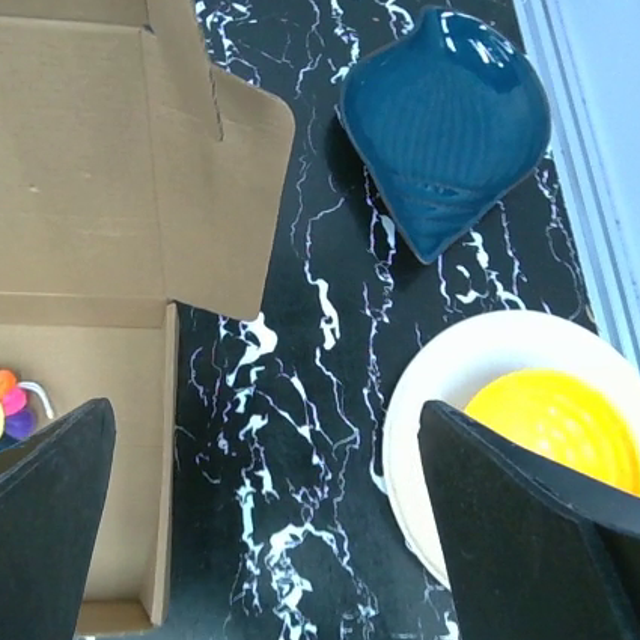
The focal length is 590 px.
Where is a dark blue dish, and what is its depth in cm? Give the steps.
Position in the image: (443, 110)
Edge pixels: (386, 46), (501, 195)
Size in the image = sqrt((501 - 386)**2 + (195 - 46)**2) = 188 px
Physical size ~ 14.6 cm
Depth = focal length * physical size / size in the image = 590 * 14.6 / 188 = 45.8 cm
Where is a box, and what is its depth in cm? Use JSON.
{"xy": [26, 166], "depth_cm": 25.0}
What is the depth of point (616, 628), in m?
0.064
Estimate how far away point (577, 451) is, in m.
0.366
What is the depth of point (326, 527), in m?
0.392
